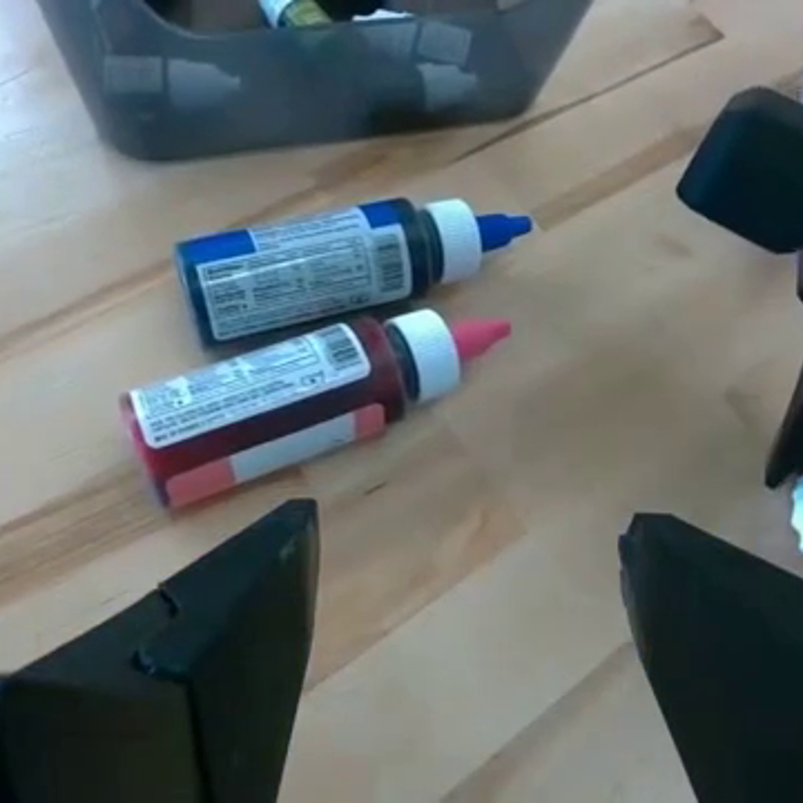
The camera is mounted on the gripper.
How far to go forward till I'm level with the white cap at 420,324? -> 117 mm
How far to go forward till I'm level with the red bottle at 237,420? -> 84 mm
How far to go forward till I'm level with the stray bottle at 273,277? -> 117 mm
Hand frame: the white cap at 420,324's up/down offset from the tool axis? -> 5 mm up
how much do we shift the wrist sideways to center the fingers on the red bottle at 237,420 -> 56 mm left
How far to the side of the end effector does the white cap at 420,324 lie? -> 7 mm left
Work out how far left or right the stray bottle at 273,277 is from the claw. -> 51 mm left
